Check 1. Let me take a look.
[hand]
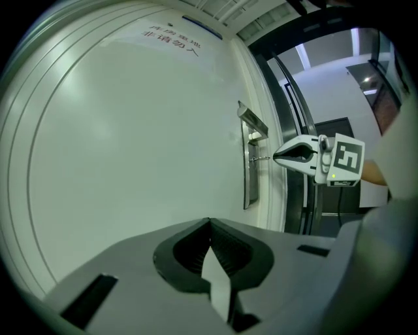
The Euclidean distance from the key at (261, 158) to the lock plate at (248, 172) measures 7.8 cm.
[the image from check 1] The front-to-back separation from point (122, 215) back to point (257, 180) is 18.0 cm.
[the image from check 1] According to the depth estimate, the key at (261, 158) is 28.9 cm from the camera.
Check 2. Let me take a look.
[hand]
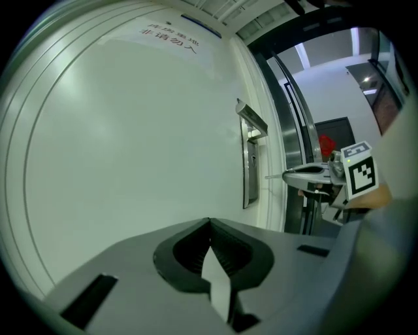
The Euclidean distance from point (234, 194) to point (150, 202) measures 17.4 cm.
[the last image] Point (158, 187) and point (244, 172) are 20.3 cm apart.
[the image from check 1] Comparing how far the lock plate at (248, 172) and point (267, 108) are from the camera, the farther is point (267, 108).
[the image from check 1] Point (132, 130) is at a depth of 11.7 cm.
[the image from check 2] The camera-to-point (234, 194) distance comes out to 22.3 cm.
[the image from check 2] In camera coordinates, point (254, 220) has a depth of 26.9 cm.
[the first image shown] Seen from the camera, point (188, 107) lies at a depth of 17.6 cm.
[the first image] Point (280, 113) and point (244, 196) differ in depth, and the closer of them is point (244, 196).
